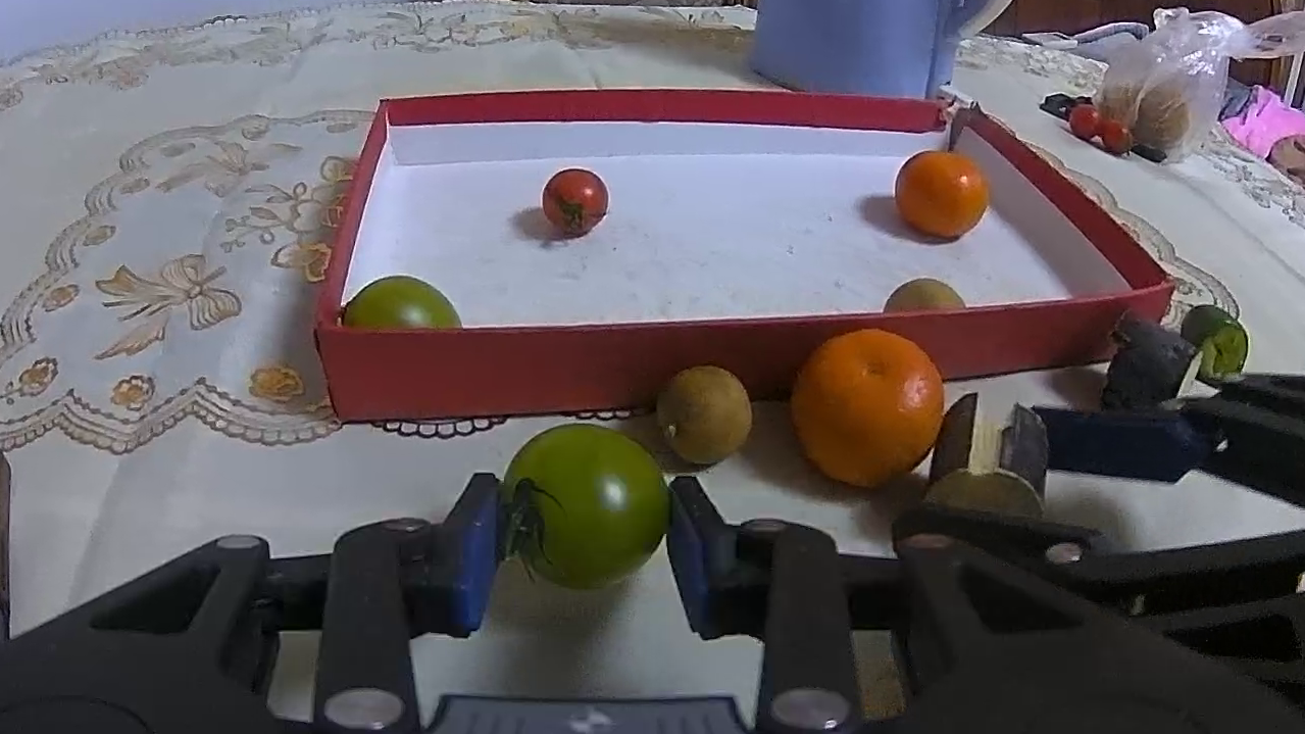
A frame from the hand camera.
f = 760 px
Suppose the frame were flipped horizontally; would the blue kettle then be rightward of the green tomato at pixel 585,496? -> no
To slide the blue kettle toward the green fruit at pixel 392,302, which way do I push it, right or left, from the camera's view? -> left
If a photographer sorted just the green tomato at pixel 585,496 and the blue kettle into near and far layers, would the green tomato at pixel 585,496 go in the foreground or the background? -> the foreground
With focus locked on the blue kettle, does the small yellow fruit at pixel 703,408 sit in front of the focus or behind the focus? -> in front of the focus
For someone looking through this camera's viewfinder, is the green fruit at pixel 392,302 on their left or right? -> left
